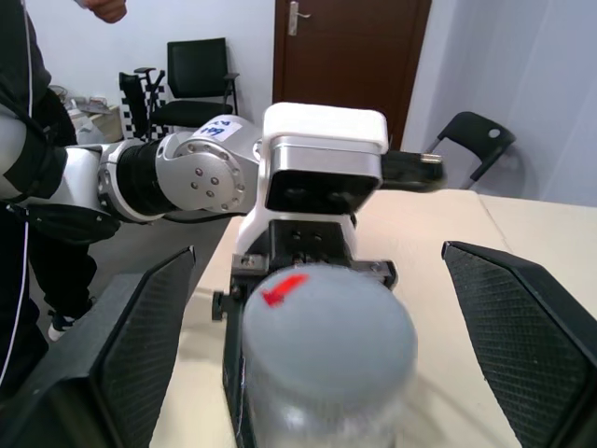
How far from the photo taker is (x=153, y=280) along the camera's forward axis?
0.252 ft

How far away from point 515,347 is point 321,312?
0.042m

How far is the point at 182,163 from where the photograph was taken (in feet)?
0.776

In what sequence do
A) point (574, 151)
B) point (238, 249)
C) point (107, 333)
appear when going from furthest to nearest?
point (574, 151), point (238, 249), point (107, 333)

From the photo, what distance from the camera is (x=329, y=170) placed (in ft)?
0.414

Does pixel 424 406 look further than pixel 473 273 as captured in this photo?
Yes

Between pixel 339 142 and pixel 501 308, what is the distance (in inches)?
2.94

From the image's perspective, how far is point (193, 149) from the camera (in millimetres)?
233

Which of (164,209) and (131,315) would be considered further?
(164,209)

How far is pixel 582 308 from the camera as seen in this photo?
6.4 cm

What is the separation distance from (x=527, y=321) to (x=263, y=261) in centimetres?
10.3

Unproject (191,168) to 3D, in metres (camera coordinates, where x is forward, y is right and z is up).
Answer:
(0.235, -0.065, 0.034)

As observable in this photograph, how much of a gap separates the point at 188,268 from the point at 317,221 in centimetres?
8.3

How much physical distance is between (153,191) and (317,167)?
17.1 cm

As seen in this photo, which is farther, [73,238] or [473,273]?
[73,238]

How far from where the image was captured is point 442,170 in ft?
0.567

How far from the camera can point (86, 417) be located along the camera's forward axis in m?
0.056

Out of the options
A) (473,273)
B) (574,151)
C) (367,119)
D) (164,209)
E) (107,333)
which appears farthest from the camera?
(574,151)

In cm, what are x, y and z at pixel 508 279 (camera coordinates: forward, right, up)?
(7.4, 4.4, -1.2)

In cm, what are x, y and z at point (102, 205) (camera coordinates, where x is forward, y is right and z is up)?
(27.5, -14.4, 1.1)

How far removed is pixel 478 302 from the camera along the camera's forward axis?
8.5 cm

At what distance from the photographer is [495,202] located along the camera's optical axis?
621 mm

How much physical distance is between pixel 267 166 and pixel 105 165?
181 millimetres
